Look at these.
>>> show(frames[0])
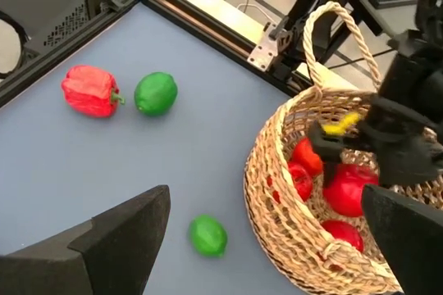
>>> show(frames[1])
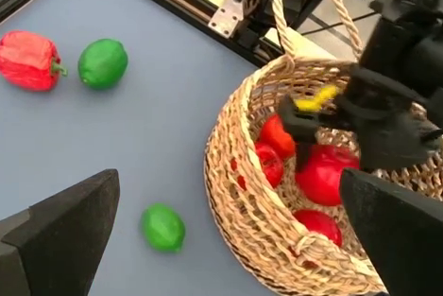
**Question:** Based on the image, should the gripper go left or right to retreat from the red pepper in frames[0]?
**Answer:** right

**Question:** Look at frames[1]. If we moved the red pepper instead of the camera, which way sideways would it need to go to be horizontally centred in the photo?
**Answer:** right

